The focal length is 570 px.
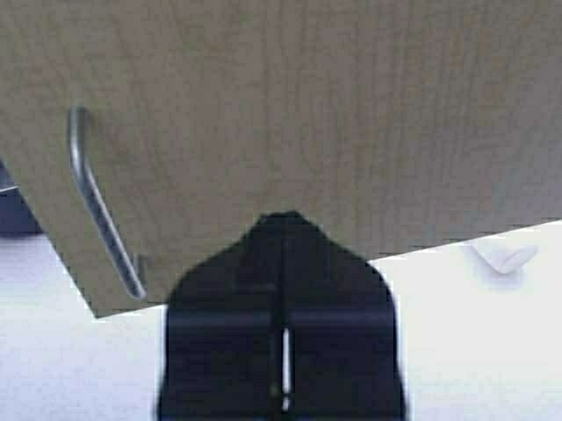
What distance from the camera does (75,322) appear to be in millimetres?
652

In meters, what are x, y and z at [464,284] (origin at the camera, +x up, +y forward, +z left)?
(-0.107, 0.677, -0.188)

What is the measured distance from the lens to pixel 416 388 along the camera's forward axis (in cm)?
59.5

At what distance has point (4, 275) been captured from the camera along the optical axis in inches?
27.37

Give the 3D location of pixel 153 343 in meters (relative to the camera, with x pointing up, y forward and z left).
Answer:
(-0.167, 0.633, 0.173)

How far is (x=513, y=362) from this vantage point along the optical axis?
2.008 feet

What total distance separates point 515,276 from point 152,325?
43.0 cm

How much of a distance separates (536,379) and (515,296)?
0.10 metres

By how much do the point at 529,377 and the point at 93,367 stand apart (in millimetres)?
471

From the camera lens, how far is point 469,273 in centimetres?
68.7

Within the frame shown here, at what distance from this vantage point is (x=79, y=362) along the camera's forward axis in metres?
0.62

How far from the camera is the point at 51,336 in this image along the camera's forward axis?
0.64 m

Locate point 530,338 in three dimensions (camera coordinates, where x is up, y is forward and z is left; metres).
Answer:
(-0.161, 0.630, -0.249)

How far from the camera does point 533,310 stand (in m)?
0.65

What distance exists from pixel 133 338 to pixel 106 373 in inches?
1.79

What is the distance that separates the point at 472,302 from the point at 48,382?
18.94 inches

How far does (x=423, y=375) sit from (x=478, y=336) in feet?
0.27

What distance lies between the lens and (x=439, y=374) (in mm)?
604
